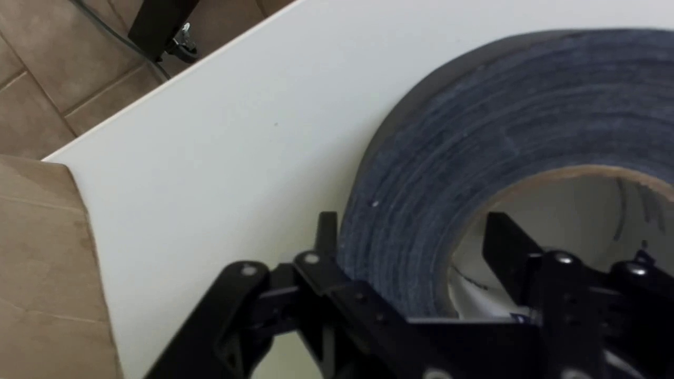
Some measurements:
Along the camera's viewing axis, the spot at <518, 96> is 10.6 centimetres out.
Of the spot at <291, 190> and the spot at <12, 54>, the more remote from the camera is the spot at <12, 54>.
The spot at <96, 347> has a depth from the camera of 23.8 centimetres.
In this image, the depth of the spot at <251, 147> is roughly 17.5 centimetres.
